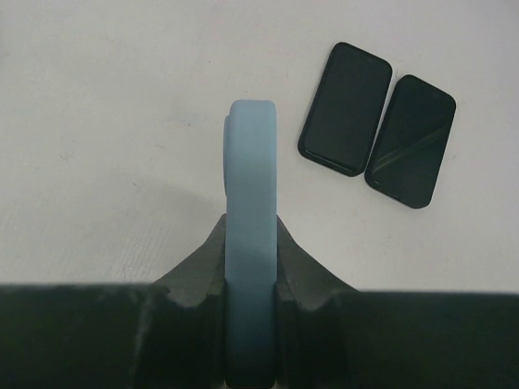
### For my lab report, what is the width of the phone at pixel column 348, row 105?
7.6 cm, roughly.

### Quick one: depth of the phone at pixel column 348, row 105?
It's about 39.6 cm away.

